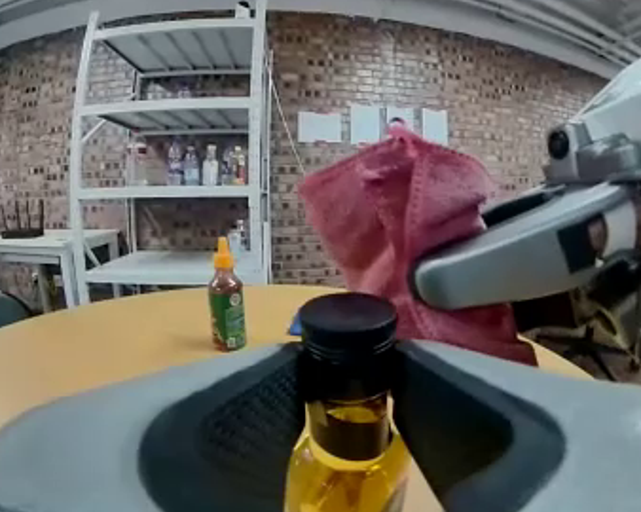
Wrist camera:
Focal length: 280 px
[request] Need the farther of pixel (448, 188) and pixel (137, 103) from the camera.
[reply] Pixel (137, 103).
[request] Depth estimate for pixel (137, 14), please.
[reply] Approximately 155cm.
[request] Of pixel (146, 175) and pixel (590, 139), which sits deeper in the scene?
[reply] Pixel (146, 175).
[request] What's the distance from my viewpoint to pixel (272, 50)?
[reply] Approximately 171cm.
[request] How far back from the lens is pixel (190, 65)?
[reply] Approximately 161cm.
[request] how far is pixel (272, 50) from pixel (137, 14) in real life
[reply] Approximately 117cm.
